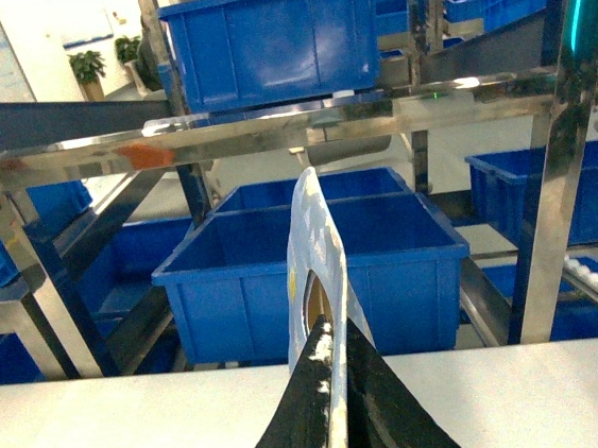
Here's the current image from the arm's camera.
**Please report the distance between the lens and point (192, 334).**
26.6 in, roughly.

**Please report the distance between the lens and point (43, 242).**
22.1 in, roughly.

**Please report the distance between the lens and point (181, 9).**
26.4 in, roughly.

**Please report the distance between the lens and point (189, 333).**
26.6 in, roughly.

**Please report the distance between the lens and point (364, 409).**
2.8 in, roughly.

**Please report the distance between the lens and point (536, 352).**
21.6 in, roughly.

